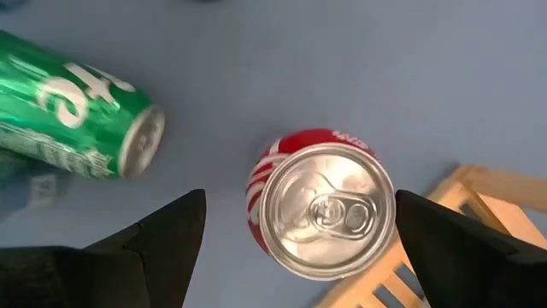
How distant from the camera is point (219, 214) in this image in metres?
0.219

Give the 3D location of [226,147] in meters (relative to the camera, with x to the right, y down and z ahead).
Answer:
(-0.037, -0.006, 0.215)

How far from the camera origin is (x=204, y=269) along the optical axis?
0.730 ft

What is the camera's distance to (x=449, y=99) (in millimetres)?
232

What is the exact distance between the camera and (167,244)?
0.239 ft

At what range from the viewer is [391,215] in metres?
0.113

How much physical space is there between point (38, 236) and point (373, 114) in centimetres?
27.2

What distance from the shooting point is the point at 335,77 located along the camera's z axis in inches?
8.62

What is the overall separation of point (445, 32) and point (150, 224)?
0.258 m

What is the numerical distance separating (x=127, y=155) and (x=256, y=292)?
0.496 feet

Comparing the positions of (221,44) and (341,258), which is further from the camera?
(221,44)

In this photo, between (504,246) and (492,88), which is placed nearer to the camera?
(504,246)

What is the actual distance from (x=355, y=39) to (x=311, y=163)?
0.149m

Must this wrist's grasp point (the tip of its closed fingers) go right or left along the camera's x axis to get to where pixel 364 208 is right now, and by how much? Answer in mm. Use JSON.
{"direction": "right", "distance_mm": 26}

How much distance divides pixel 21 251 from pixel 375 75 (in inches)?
9.10

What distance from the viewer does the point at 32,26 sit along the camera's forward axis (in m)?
0.188

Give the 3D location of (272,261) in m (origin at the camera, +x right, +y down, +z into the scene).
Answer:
(-0.002, 0.087, 0.230)

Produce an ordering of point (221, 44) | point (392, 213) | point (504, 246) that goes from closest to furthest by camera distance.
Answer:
1. point (504, 246)
2. point (392, 213)
3. point (221, 44)

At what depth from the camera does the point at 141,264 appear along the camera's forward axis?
0.203 ft

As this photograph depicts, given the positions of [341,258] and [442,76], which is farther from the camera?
[442,76]

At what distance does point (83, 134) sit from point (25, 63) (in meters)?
0.047

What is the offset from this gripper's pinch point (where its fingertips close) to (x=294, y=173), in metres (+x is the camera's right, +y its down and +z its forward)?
(-0.003, -0.011, 0.004)

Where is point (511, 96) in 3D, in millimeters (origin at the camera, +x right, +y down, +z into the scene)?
(204, -51, 237)

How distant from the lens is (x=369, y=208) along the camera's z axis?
0.114 meters

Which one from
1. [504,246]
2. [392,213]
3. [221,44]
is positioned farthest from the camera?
[221,44]

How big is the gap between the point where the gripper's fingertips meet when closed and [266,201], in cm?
1.5

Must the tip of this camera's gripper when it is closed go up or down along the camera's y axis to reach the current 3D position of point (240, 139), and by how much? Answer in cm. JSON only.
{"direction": "up", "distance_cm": 3.1}
